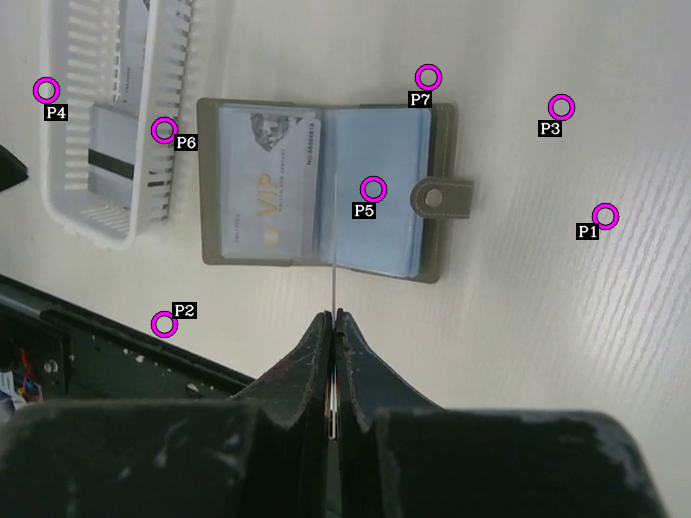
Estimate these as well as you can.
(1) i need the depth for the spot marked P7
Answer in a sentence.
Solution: The spot marked P7 appears at a camera distance of 23.7 centimeters.
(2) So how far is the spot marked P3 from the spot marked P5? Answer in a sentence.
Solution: The actual distance between the spot marked P3 and the spot marked P5 is close to 10.7 centimeters.
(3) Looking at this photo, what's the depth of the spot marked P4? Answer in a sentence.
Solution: From the lens, the spot marked P4 is about 30.9 centimeters away.
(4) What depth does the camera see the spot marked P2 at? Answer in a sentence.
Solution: The distance from the camera to the spot marked P2 comes out to 36.9 centimeters.
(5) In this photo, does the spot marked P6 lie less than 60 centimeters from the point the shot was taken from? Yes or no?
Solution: Yes
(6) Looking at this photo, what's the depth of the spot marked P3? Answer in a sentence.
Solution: Along the camera's viewing axis, the spot marked P3 is 21.3 centimeters out.
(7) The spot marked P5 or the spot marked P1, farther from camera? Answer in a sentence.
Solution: Comparing how far the spot marked P5 and the spot marked P1 are from the camera, the farther is the spot marked P5.
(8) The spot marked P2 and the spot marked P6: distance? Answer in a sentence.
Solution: In the real scene, the spot marked P2 and the spot marked P6 are separated by 16.6 centimeters, point to point.
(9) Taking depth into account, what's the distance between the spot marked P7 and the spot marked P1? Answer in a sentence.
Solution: A string stretched from the spot marked P7 to the spot marked P1 would measure 12.1 centimeters.
